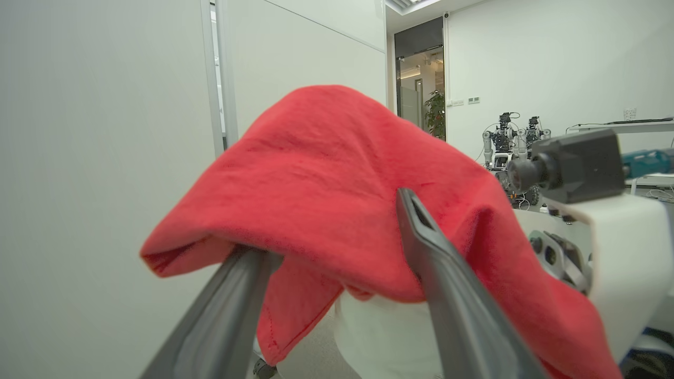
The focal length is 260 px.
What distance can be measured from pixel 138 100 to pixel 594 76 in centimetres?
395.3

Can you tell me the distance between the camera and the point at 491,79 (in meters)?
3.293

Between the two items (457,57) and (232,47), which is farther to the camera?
(457,57)

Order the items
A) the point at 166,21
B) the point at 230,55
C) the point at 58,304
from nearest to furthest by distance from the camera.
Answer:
1. the point at 58,304
2. the point at 166,21
3. the point at 230,55

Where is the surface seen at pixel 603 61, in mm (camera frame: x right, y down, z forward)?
(2809, -1272, 2569)

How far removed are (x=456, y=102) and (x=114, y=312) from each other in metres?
4.040

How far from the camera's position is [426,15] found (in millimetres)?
3530

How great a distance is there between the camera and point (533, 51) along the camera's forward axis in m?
2.955

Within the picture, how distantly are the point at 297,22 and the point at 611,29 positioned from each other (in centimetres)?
345.1

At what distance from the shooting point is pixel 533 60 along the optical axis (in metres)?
2.970

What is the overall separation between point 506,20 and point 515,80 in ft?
2.418

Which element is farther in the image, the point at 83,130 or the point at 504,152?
the point at 504,152

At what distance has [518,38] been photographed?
3021mm

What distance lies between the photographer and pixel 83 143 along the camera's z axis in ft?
1.898

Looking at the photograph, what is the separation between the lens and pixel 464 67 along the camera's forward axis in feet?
11.419

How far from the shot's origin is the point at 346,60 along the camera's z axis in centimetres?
122.2

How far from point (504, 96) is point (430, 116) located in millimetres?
1089

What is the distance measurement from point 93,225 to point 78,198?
0.071 metres

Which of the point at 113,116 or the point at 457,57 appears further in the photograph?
the point at 457,57

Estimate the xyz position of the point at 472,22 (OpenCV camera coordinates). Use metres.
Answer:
(1.766, -2.091, 3.302)

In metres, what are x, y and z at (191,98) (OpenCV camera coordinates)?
(-0.432, -0.249, 0.755)

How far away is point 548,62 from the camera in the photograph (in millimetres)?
2883

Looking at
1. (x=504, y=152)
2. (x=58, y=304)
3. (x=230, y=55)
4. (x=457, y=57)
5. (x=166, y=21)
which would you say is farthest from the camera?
(x=457, y=57)
